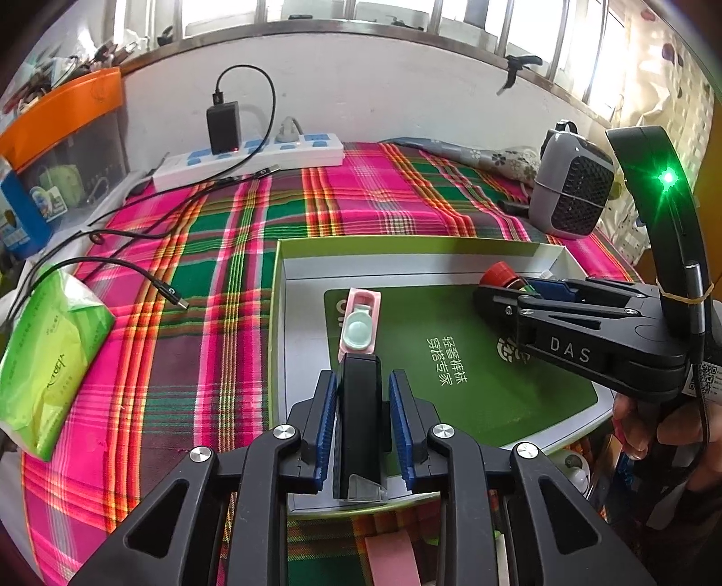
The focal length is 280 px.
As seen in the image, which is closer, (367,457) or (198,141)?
(367,457)

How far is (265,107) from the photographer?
34.1 centimetres

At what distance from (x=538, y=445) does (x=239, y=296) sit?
8.34 inches

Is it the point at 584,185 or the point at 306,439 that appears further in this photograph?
the point at 584,185

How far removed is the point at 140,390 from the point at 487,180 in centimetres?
47.6

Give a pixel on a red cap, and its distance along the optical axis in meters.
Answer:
[501,273], 0.176 meters

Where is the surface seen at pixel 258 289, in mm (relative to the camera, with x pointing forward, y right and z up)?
(179, -68, 12)

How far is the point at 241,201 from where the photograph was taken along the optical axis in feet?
0.84

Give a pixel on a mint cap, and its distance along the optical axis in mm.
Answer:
(361,327), 139 mm

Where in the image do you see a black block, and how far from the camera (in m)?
(359, 428), 0.103 m

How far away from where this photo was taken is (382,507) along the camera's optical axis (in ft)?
0.26

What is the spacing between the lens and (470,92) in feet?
1.17

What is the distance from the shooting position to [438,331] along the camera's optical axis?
0.17 m

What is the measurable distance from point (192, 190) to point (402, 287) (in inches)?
10.97

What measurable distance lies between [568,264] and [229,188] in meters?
0.36

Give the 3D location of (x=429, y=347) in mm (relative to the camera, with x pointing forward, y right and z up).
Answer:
(161, 42, -24)

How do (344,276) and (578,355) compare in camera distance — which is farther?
(344,276)

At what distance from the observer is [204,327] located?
6.17 inches

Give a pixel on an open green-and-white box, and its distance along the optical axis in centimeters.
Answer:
[406,246], 17.8 centimeters

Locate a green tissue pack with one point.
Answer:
(50, 352)

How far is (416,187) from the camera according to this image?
305 millimetres

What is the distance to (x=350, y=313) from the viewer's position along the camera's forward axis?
0.14m

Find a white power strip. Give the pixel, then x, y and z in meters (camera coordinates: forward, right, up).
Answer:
[253,160], at (0.287, -0.130, 0.178)
